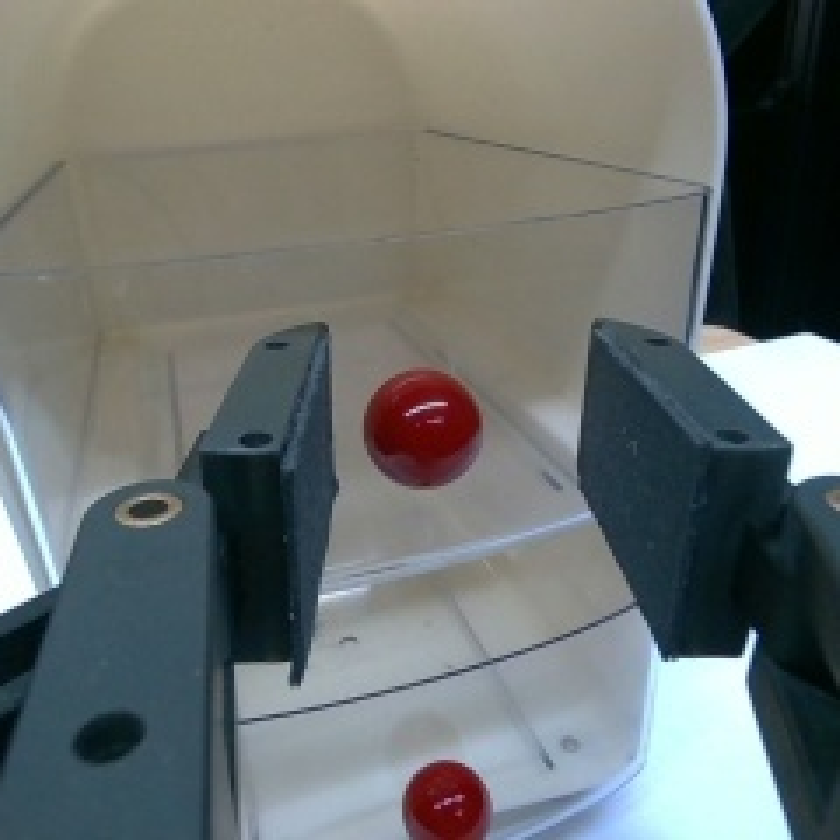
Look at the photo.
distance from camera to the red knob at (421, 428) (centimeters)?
Around 9.9 cm
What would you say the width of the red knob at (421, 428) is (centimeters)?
Around 1.5 cm
